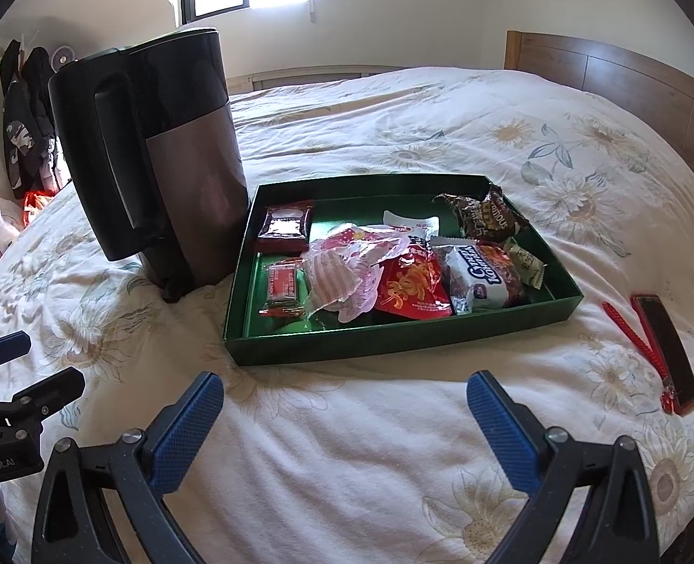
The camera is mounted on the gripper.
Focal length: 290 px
### What margin of depth does the spot at (388, 296) have over the spot at (475, 488)?
A. 2.3 in
B. 3.2 in
C. 4.6 in
D. 6.5 in
C

### Is the spot at (583, 372) farther from the camera than the spot at (555, 297), or is it the other way around?
A. the spot at (555, 297)
B. the spot at (583, 372)
A

### How far is the spot at (290, 524) from me, looking through this camera?
A. 4.1 in
B. 2.6 in
C. 1.6 in
A

### whats closer to the camera the spot at (313, 195) or the spot at (176, 296)
A. the spot at (176, 296)
B. the spot at (313, 195)
A

